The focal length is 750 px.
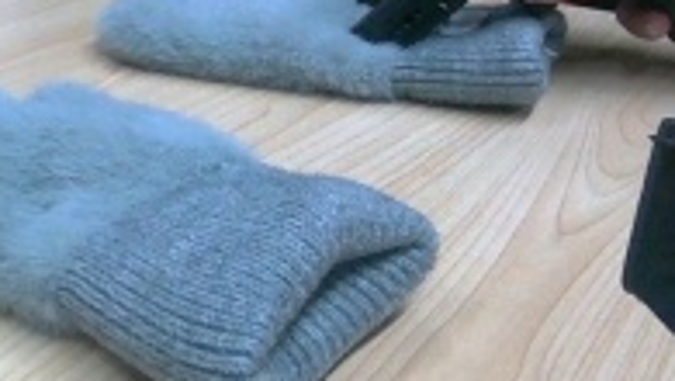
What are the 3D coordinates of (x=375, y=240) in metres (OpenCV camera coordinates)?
(0.008, 0.012, 0.190)

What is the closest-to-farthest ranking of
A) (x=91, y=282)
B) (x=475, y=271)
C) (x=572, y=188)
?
(x=91, y=282)
(x=475, y=271)
(x=572, y=188)

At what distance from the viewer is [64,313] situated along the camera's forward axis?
0.185 m

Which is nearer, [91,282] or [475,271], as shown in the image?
[91,282]

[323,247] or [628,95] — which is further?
[628,95]

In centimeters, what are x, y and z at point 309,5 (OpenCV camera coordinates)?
(-1.4, -8.9, 35.8)

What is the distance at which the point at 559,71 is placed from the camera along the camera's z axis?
37.5 cm

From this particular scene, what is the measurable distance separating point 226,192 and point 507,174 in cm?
12.7

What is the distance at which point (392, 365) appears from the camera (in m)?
0.196

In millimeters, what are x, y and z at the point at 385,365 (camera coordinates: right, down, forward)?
(11, 43, 196)

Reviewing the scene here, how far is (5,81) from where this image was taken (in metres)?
0.343

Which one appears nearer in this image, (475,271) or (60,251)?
(60,251)

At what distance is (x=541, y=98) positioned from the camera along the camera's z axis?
0.344 metres

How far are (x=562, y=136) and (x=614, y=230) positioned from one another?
0.219ft

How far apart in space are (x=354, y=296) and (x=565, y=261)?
7.7 cm

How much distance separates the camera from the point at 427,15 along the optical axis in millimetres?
330

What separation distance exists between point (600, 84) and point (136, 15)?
0.217m

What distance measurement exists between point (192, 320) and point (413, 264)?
6.7 cm

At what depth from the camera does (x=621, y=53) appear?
39.5 centimetres

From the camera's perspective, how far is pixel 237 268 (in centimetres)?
16.8

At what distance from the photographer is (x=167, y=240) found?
175 millimetres

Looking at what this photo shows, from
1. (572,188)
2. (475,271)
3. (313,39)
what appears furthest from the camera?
(313,39)
